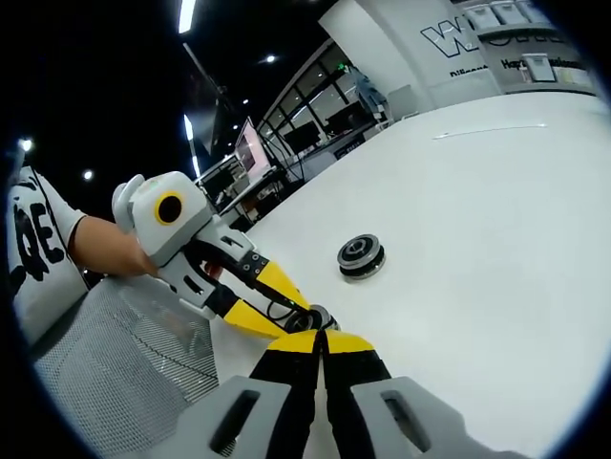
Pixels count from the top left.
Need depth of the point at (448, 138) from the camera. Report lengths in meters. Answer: That's 0.336 m.
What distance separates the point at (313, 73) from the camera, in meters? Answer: Somewhere near 2.865 m.
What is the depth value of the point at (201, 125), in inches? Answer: Around 28.8 in.
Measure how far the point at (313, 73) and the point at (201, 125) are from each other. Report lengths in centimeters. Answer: It comes to 332.3 cm.
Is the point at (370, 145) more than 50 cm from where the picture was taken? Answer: Yes.
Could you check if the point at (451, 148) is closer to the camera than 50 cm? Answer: Yes.
